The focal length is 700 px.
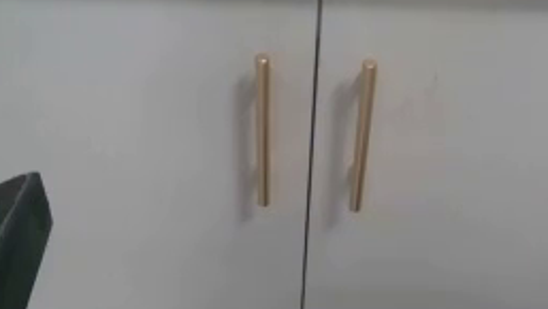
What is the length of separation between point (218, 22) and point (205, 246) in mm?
238

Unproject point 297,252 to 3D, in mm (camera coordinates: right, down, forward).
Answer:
(21, 98, 666)

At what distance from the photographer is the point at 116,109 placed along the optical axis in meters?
0.578

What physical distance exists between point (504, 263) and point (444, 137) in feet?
0.541

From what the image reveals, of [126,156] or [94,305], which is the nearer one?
[126,156]

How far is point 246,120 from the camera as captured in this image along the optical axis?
577 millimetres

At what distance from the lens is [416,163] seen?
594mm

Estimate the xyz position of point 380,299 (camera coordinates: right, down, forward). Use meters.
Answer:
(0.108, 0.152, 0.699)

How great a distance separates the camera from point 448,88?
54.9 cm

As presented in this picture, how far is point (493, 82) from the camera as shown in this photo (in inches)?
21.39

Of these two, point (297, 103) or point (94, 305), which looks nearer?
point (297, 103)

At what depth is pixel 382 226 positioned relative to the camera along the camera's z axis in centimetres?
63.9

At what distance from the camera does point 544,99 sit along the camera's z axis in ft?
1.802

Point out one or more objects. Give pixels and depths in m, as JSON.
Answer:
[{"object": "cabinet doors", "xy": [299, 128], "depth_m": 0.581}]

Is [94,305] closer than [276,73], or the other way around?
[276,73]

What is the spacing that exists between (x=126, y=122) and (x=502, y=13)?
309mm

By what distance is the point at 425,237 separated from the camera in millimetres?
645

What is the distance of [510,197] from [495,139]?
66 millimetres
